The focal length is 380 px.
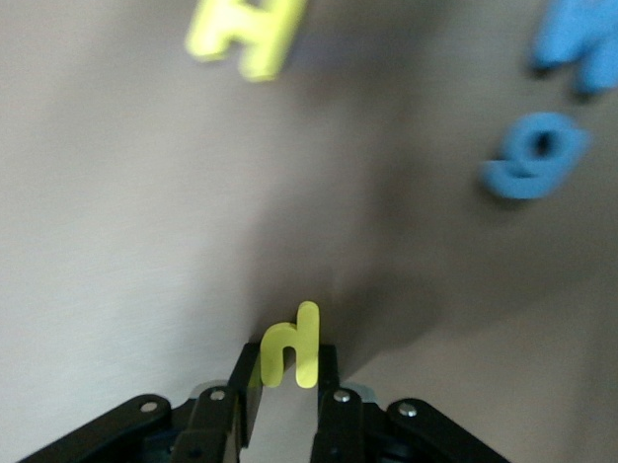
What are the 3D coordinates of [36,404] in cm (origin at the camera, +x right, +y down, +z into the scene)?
(-11.5, 7.3, 16.0)

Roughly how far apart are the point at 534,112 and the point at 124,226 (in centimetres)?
16.3

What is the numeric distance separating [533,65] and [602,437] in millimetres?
154

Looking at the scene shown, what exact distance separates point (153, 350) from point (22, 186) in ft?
0.271

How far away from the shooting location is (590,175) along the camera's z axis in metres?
0.144

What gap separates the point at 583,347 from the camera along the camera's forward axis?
15.2cm

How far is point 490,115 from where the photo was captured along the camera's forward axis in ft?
0.467

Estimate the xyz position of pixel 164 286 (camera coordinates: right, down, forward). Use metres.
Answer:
(-0.058, 0.022, 0.153)

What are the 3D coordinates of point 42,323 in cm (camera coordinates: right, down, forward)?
(-10.9, 3.8, 15.6)

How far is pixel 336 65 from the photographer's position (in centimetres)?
14.1

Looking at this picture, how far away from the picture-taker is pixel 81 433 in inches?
3.85

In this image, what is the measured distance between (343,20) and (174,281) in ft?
0.389

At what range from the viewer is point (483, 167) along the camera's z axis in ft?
0.475

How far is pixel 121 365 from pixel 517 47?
0.198 metres

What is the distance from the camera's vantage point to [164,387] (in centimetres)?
15.8

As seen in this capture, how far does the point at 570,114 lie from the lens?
14.2 cm

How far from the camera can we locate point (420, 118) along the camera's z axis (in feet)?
0.470
